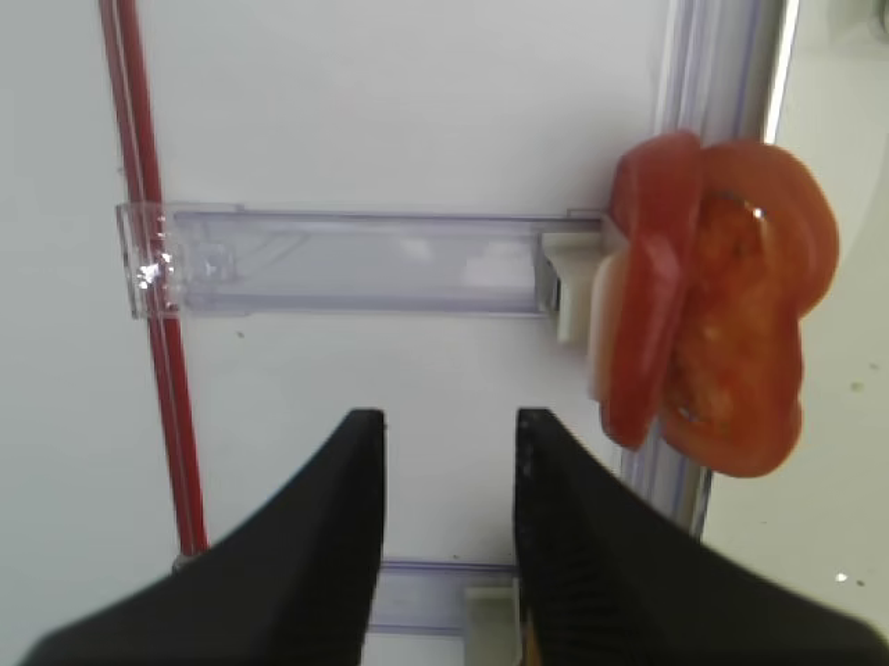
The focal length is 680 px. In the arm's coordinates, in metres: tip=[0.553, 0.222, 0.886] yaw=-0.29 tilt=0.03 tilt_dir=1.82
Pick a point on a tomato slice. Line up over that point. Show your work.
Tomato slice: at (656, 194)
Going straight down, the gripper lands at: (451, 272)
Gap right in the picture ≈ 0.047 m
Gap up in the picture ≈ 0.037 m
Picture right, in the arm's axes = (cos(yaw), sin(yaw)) = (cos(-0.29), sin(-0.29)) = (0.958, -0.286)
Picture up, in the arm's axes = (-sin(yaw), cos(yaw)) = (0.286, 0.958)
Move = gap right * picture right + gap up * picture up = 0.047 * (0.958, -0.286) + 0.037 * (0.286, 0.958) = (0.056, 0.022) m
Target = tip + move = (0.553, 0.222) + (0.056, 0.022) = (0.609, 0.244) m
Length of the move = sqrt(0.056^2 + 0.022^2) = 0.060 m
Lined up before the move (within 0.02 m)? 0.060 >= 0.02, so no
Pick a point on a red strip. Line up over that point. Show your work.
Red strip: at (171, 403)
Going straight down, the gripper lands at: (451, 272)
Gap right in the picture ≈ -0.101 m
Gap up in the picture ≈ -0.051 m
Picture right, in the arm's axes = (cos(yaw), sin(yaw)) = (cos(-0.29), sin(-0.29)) = (0.958, -0.286)
Picture up, in the arm's axes = (-sin(yaw), cos(yaw)) = (0.286, 0.958)
Move = gap right * picture right + gap up * picture up = -0.101 * (0.958, -0.286) + (-0.051) * (0.286, 0.958) = (-0.111, -0.020) m
Target = tip + move = (0.553, 0.222) + (-0.111, -0.020) = (0.442, 0.202) m
Length of the move = sqrt((-0.111)^2 + (-0.020)^2) = 0.113 m
Lined up before the move (within 0.02 m)? 0.113 >= 0.02, so no
